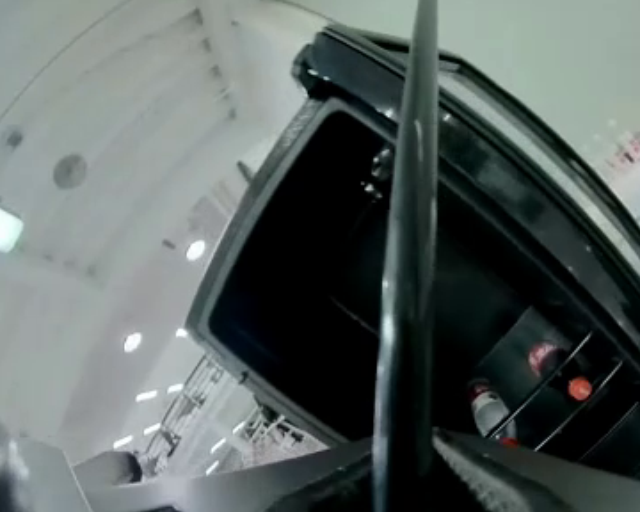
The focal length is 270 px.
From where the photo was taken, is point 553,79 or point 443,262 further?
point 553,79

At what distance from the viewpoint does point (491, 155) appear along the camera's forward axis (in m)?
0.203

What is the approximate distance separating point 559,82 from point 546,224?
1.164 meters

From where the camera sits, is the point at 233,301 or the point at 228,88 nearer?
the point at 233,301

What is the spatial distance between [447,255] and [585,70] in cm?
103.5

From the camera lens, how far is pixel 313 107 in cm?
28.1

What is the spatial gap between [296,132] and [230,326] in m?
0.267

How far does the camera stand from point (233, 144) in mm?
2893

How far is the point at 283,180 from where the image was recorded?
0.302 meters

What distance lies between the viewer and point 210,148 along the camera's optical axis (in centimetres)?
284.0

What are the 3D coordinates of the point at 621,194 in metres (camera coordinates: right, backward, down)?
(1.354, -0.752, -0.373)

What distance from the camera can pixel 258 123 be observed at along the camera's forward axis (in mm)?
2929

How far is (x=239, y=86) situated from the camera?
8.125 feet

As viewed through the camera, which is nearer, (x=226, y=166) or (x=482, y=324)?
(x=482, y=324)

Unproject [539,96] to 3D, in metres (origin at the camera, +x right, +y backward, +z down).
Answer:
(0.890, -0.868, -0.772)

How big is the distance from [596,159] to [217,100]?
120.45 inches

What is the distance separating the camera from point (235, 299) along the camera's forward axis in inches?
14.79

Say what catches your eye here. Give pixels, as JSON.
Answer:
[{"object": "shelf", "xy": [560, 395]}]
